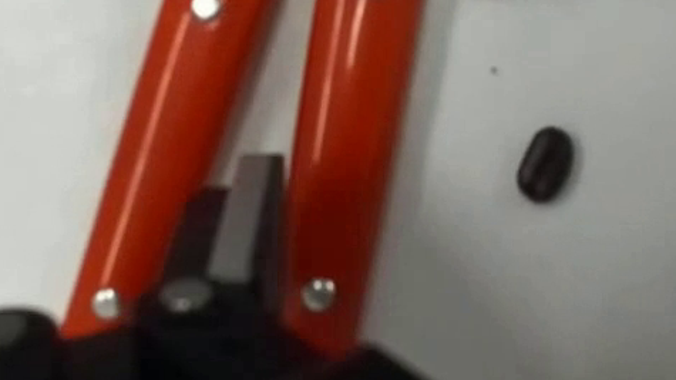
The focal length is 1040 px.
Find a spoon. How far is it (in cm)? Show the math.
Pixel: (180, 120)
Edge pixels: (126, 118), (221, 148)
Apparent size = sqrt((221 - 126)**2 + (148 - 118)**2) = 100 px
Actual size ~ 1.6 cm
Distance from the camera = focal length * actual size / apparent size = 1040 * 1.6 / 100 = 16.6 cm
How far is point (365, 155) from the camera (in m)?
0.166
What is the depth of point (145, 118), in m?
0.168
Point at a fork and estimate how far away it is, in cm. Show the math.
Pixel: (357, 106)
Edge pixels: (297, 113), (401, 130)
Apparent size = sqrt((401 - 297)**2 + (130 - 113)**2) = 105 px
Actual size ~ 1.7 cm
Distance from the camera = focal length * actual size / apparent size = 1040 * 1.7 / 105 = 16.8 cm
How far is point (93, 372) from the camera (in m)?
0.111
